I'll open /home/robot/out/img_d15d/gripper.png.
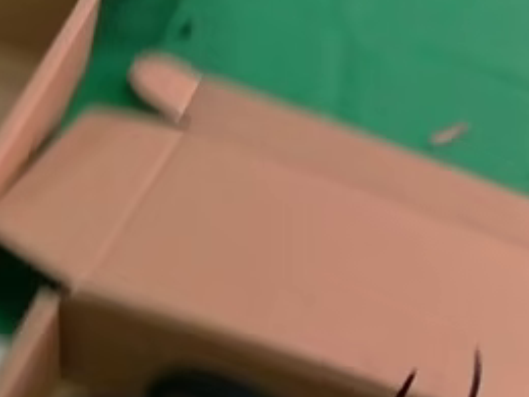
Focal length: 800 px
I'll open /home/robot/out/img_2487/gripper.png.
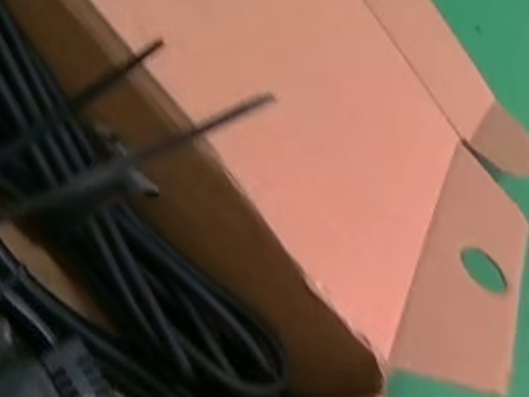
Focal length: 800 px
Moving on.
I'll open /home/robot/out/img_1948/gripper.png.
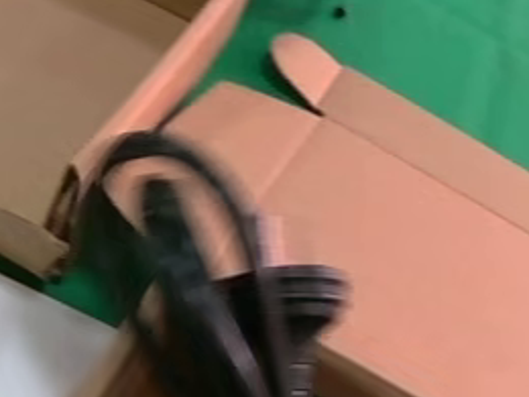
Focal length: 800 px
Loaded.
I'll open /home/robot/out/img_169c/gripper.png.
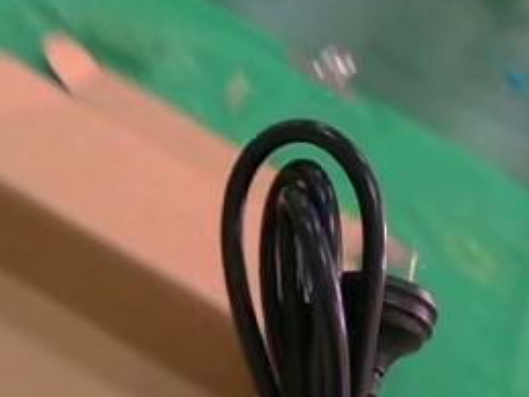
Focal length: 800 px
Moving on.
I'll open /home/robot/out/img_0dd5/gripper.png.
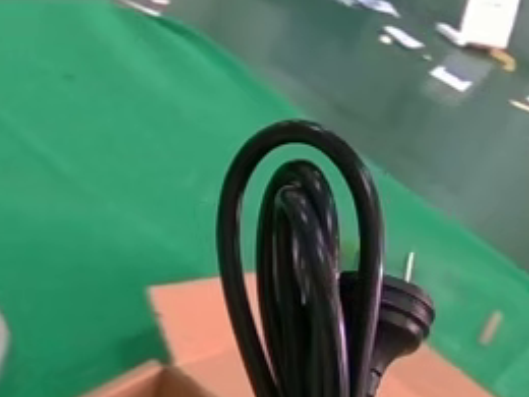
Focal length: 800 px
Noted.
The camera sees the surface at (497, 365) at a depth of five hundred fifty-one millimetres.
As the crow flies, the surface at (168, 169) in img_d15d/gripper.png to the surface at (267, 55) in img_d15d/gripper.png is one hundred fifty-two millimetres.
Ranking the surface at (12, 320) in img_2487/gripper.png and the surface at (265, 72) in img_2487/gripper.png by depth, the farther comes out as the surface at (265, 72) in img_2487/gripper.png.
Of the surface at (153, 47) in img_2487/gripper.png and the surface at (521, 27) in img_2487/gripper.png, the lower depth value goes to the surface at (153, 47) in img_2487/gripper.png.
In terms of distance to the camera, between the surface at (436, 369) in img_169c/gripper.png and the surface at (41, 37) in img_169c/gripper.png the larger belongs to the surface at (41, 37) in img_169c/gripper.png.
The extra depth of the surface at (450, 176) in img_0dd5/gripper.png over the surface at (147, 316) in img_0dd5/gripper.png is two thousand three hundred two millimetres.
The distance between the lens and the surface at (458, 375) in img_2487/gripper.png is two hundred seventy-one millimetres.
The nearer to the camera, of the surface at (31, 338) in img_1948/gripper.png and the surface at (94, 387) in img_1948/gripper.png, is the surface at (94, 387) in img_1948/gripper.png.
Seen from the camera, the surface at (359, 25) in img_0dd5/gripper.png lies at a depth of three thousand seven hundred fourteen millimetres.
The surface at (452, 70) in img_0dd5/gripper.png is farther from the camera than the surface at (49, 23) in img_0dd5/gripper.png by two thousand nine hundred forty-seven millimetres.
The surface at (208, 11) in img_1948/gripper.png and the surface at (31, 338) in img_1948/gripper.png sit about one hundred fifty millimetres from each other.
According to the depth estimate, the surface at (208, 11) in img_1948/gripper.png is three hundred thirty-seven millimetres from the camera.
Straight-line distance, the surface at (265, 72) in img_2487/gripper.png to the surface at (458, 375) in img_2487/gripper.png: one hundred twenty-five millimetres.
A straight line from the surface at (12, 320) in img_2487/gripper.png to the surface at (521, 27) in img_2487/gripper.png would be three hundred fifty-one millimetres long.
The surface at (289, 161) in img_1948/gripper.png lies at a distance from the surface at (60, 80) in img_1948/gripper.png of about one hundred five millimetres.
